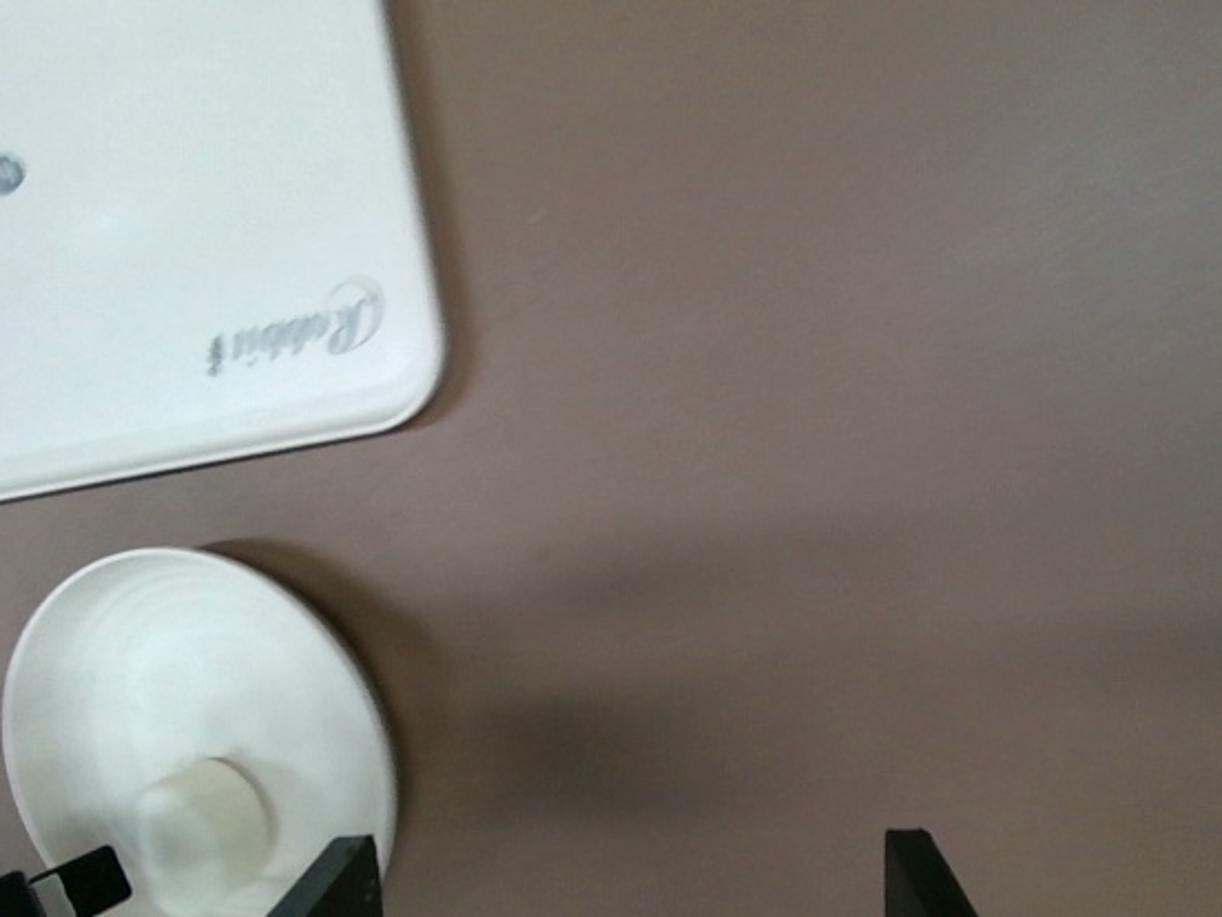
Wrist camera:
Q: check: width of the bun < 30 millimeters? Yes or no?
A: no
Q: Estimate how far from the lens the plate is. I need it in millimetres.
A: Roughly 381 millimeters.
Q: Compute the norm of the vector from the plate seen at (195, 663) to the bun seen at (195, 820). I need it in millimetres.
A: Roughly 70 millimeters in a straight line.
